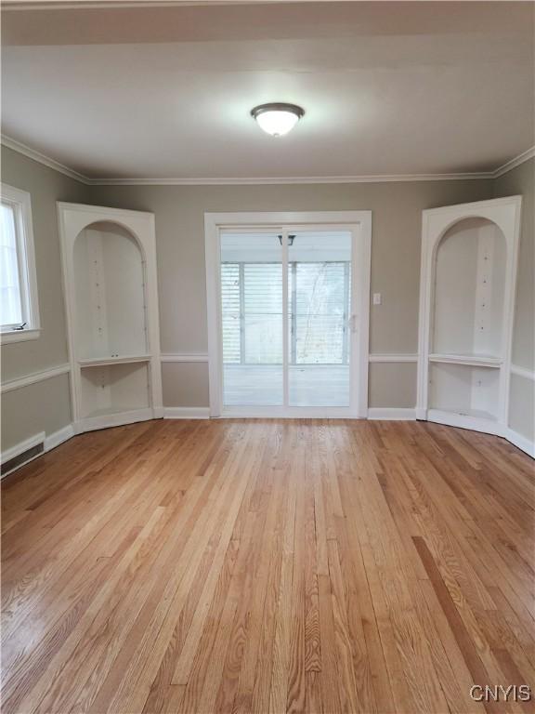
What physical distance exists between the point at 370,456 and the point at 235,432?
137cm

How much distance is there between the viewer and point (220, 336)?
4.64m

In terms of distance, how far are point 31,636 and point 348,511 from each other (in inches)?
69.2

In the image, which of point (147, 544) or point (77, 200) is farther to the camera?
point (77, 200)

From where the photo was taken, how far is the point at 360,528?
8.09 ft

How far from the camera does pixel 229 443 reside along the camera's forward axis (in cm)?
392

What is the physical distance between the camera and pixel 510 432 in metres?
3.86

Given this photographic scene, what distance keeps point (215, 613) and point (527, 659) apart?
1.22 meters

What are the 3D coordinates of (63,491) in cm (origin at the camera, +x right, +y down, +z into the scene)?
(-144, 95, 298)

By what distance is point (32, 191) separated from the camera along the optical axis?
3502 mm

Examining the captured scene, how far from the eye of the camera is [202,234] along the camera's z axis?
448cm

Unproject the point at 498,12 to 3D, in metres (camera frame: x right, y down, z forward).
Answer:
(0.69, -1.03, 1.26)

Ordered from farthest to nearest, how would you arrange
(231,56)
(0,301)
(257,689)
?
1. (0,301)
2. (231,56)
3. (257,689)

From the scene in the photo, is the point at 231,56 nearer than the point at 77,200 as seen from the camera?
Yes

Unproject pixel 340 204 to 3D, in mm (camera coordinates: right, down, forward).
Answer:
(757, -1577, 4379)

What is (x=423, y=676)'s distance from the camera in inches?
59.5

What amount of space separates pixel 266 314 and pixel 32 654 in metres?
3.73

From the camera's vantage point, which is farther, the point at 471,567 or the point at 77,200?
the point at 77,200

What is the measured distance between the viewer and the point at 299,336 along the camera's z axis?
4820mm

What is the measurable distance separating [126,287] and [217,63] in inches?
112

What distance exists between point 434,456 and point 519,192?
8.06 feet

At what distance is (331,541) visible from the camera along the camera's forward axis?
7.68 feet

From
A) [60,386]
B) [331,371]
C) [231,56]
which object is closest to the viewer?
[231,56]
